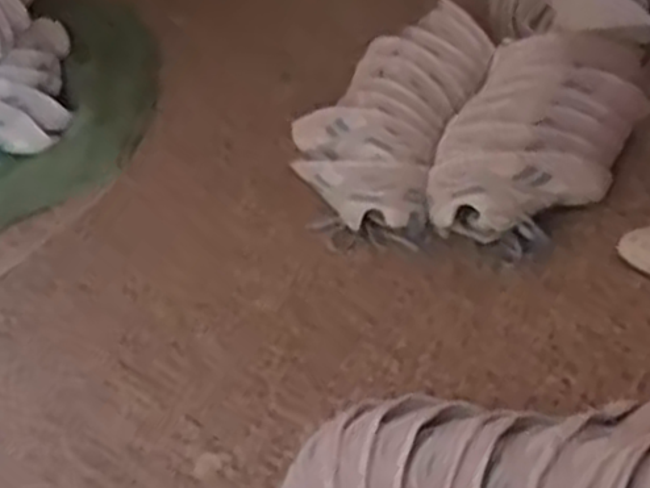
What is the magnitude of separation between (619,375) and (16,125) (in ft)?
3.27

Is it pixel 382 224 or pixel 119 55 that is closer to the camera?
pixel 382 224

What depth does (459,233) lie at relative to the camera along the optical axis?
4.253ft

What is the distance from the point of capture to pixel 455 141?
129.7cm

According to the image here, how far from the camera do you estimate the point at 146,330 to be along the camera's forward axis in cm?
129.2

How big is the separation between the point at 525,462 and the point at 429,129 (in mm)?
579

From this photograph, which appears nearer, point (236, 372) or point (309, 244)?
point (236, 372)

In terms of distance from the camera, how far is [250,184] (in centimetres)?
147.6

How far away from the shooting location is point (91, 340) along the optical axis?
130.5cm

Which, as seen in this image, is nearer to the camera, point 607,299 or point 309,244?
point 607,299

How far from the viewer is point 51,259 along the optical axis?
1446 millimetres

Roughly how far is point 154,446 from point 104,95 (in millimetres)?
749

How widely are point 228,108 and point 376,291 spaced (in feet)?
1.67

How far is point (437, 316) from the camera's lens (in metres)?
1.23

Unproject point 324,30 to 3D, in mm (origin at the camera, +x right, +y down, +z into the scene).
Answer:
(-1, -347, 1663)

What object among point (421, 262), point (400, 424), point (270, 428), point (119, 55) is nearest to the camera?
point (400, 424)

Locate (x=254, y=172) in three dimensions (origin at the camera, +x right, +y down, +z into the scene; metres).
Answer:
(-0.102, -0.103, 1.491)

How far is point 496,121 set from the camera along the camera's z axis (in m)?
1.29

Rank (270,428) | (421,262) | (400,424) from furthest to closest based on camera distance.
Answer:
(421,262) > (270,428) > (400,424)

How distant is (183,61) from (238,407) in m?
0.78

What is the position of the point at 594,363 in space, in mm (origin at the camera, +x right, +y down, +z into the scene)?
(301, 134, 1128)

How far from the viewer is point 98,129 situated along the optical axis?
65.19 inches

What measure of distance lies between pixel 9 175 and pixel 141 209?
26.0 centimetres
